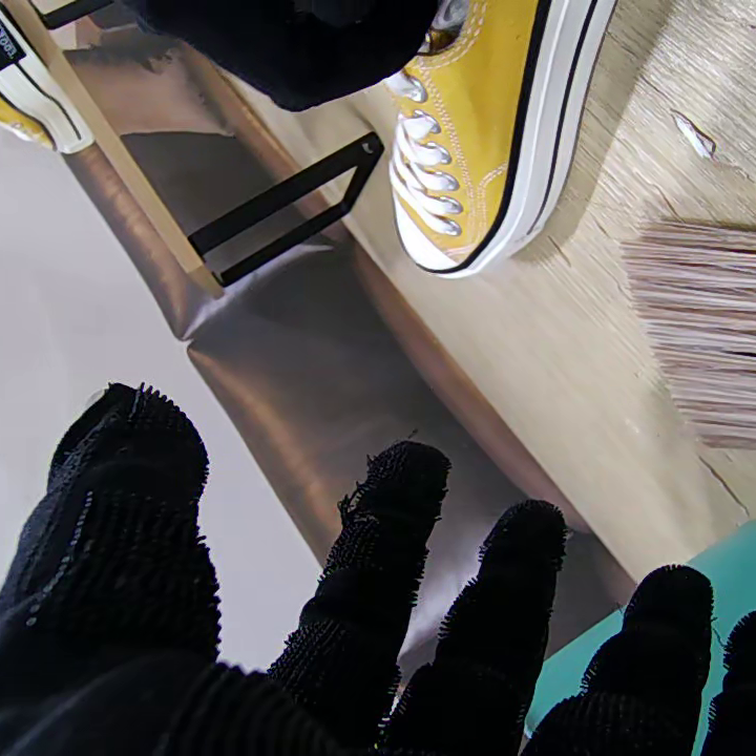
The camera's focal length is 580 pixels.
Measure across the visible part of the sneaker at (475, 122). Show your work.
Actual span ≈ 6.7 cm
Edge pixels: (397, 101), (572, 149)
Span in the image = √((572 - 397)² + (149 - 101)²) = 181 px
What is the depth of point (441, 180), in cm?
23.5
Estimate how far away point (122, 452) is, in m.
0.073
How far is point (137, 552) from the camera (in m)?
0.064
